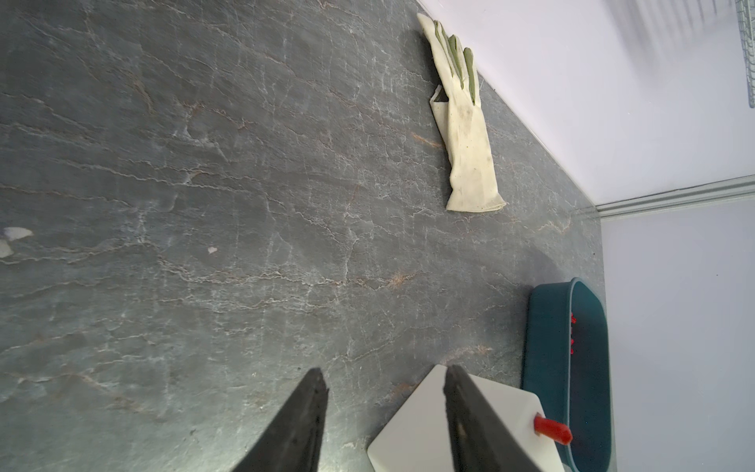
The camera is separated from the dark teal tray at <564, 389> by 13.3 inches.
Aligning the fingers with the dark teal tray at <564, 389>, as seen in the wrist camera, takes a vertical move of 9.1 inches down.
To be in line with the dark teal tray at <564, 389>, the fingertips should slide 9.2 inches to the right.
